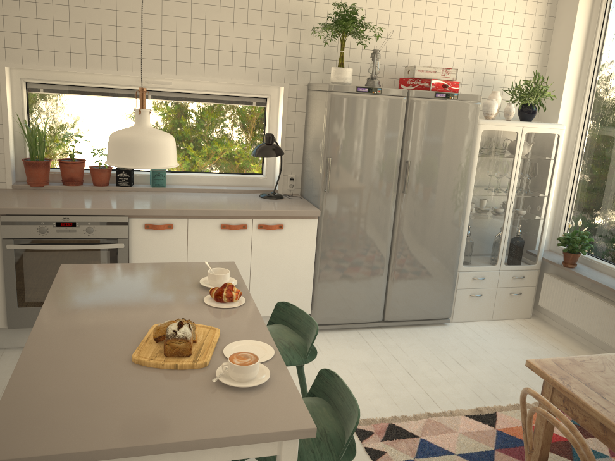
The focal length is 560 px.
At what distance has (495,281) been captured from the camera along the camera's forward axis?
14.7 feet

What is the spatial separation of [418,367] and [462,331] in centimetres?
80

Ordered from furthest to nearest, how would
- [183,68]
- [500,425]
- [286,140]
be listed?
[286,140]
[183,68]
[500,425]

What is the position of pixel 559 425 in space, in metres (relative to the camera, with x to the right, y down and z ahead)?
(0.78, 0.61, 1.75)

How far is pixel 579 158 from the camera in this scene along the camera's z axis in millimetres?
4525

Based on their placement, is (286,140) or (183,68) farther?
(286,140)

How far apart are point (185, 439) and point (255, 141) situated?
10.4 feet

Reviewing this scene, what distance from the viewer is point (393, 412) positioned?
3.13m

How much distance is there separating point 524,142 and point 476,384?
1864 mm

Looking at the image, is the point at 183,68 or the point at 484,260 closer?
the point at 183,68

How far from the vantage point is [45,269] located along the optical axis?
3.39 metres

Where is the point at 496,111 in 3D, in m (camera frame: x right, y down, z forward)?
(1.41, -0.89, 4.19)

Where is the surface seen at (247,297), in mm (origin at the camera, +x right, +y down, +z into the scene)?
(-249, 276, 2310)

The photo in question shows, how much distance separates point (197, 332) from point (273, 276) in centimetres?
193

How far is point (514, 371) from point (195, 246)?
2250 mm

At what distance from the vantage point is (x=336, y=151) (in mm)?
3772

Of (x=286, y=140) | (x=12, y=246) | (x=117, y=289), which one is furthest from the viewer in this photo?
(x=286, y=140)

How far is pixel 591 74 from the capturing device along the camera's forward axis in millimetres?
4381

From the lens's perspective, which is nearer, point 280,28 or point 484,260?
point 280,28

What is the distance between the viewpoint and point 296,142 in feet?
13.8

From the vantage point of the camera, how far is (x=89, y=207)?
3399 mm

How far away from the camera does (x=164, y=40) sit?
379cm

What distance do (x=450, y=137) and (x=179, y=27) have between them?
2.02 m
